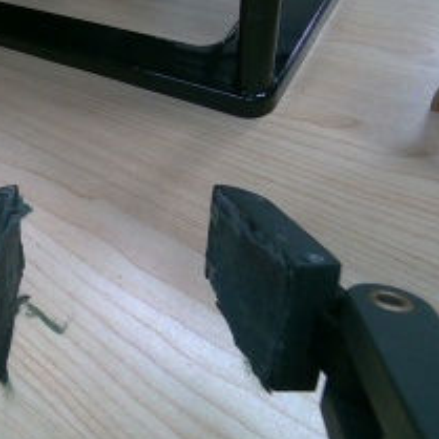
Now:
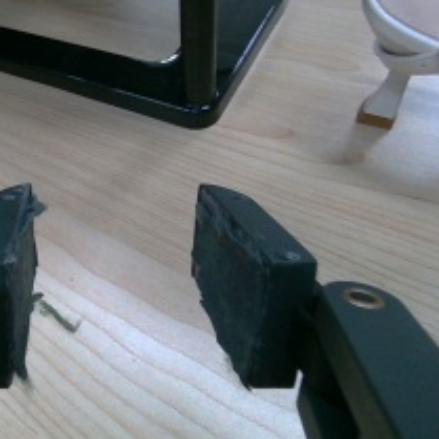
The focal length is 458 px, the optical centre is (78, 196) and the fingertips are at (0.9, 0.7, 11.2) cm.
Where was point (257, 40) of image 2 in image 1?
[316, 22]
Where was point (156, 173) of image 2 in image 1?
[208, 165]
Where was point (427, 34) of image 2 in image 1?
out of view
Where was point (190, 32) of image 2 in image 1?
[251, 13]
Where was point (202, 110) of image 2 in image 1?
[258, 97]
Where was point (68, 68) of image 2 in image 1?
[110, 53]
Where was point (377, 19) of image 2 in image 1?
out of view
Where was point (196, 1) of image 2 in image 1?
out of view
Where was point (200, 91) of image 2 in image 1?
[257, 77]
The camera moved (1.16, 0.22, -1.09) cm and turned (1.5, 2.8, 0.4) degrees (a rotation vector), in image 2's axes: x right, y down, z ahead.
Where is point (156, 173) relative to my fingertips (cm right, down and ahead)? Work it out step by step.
In image 1: (208, 165)
Lens distortion: small
Without the rotation = (208, 165) rotated by (-1.5, -2.8, -0.4) degrees = (184, 177)
Parallax in x = 184 - 156 = 28 px
Pixels from centre = 184 - 78 = 106 px
Depth = (focal length · move right - pixels from centre · move ahead) / parallax = (458 · 1.16 - 106 · (-1.09)) / 28 = (531.28 - (-115.54)) / 28 = 646.82 / 28 = 23.1 cm
Right of the camera = (x - centre x) · depth / focal length = (156 - 78) · 23.1 / 458 = 3.9 cm
Down from the camera = (y - centre y) · depth / focal length = (173 - 196) · 23.1 / 458 = -1.2 cm
Offset = (right, down, depth) - fingertips = (3.9, -1.2, 23.1) - (0.9, 0.7, 11.2) = (3.0, -1.9, 11.9) cm
Between the fingers? no
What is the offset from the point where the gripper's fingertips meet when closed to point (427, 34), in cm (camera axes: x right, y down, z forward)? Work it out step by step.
In image 1: out of view, so can't triangulate
Estimated depth ≈ 16.1 cm
Right of the camera ≈ 12.4 cm
Down from the camera ≈ -5.8 cm
Offset = (right, down, depth) - fingertips = (12.4, -5.8, 16.1) - (0.9, 0.7, 11.2) = (11.5, -6.5, 4.9) cm
Between the fingers? no
